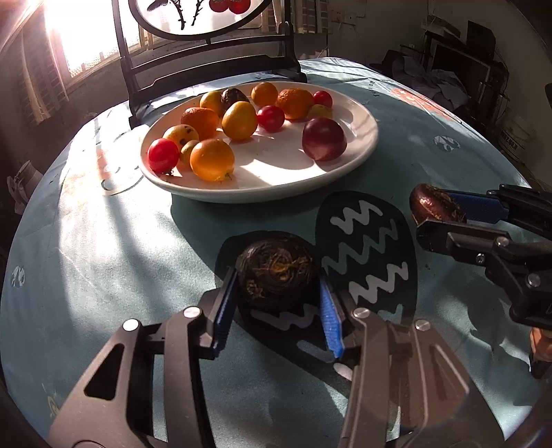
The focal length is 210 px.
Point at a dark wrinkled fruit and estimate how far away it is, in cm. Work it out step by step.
Location: (276, 270)
Opposite edges: (240, 284), (315, 264)
Size in the image = √((315 − 240)² + (284 − 264)²) = 78 px
Real size ≈ 4.1 cm
Depth = focal length × real size ÷ size in the image = 210 × 4.1 ÷ 78 = 11.0 cm
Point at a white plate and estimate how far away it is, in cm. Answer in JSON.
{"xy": [273, 167], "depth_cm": 18.3}
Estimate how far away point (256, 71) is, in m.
0.373
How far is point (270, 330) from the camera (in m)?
0.106
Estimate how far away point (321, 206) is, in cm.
15.8
